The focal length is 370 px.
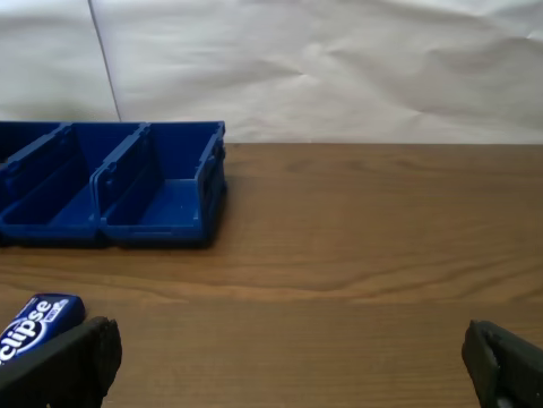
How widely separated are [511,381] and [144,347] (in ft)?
0.866

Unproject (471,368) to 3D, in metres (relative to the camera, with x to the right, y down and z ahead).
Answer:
(0.053, 0.044, 0.094)

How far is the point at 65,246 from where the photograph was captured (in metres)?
0.392

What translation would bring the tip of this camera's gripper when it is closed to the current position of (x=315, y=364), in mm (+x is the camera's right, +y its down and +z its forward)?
(25, 84, 164)

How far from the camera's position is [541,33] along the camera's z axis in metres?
0.488

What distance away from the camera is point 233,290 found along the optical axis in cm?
33.1

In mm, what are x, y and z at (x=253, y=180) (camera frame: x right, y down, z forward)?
(-23, -31, 504)

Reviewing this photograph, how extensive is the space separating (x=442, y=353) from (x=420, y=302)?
51 millimetres

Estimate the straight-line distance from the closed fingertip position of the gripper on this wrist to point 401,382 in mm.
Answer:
193

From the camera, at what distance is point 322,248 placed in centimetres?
37.5

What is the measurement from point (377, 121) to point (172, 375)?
463 mm

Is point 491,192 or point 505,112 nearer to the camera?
point 491,192

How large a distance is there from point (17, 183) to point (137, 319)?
200 mm

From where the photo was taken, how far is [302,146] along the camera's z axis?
0.596 metres

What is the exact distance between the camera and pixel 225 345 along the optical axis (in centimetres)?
28.2

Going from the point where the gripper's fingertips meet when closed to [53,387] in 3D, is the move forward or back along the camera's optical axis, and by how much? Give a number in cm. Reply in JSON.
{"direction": "back", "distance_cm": 2.5}

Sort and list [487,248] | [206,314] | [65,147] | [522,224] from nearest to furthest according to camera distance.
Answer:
1. [206,314]
2. [487,248]
3. [522,224]
4. [65,147]

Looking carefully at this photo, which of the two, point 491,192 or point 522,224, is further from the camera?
point 491,192

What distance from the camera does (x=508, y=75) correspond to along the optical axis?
52.2 centimetres

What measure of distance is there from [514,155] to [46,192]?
63.9cm

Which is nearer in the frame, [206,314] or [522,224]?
[206,314]

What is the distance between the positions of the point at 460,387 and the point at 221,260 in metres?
0.228

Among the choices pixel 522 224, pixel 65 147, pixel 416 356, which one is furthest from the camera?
pixel 65 147

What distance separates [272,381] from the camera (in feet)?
0.834

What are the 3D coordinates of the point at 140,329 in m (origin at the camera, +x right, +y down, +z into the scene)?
(-0.103, 0.099, 0.299)

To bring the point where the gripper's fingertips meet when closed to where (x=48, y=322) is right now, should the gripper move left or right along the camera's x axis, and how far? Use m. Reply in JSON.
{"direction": "left", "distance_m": 0.164}

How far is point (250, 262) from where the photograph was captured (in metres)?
0.363
